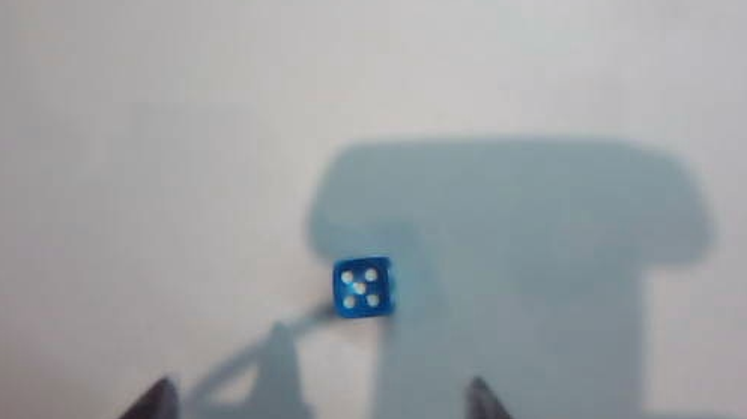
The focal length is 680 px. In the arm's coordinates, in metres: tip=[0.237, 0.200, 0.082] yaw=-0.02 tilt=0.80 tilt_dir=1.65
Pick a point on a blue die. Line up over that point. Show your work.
Blue die: at (364, 286)
Going straight down, the gripper lands at: (371, 346)
Gap right in the image ≈ 0.001 m
Gap up in the image ≈ 0.012 m
Image right, in the arm's axes = (cos(yaw), sin(yaw)) = (cos(-0.02), sin(-0.02)) = (1.000, -0.020)
Image up, in the arm's axes = (-sin(yaw), cos(yaw)) = (0.020, 1.000)
Move = gap right × image right + gap up × image up = 0.001 × (1.000, -0.020) + 0.012 × (0.020, 1.000) = (0.001, 0.012) m
New position = tip + move = (0.237, 0.200) + (0.001, 0.012) = (0.238, 0.212) m
Length of the move = √(0.001² + 0.012²) = 0.012 m
Already lined up (within 0.02 m)? 0.012 < 0.02, so yes
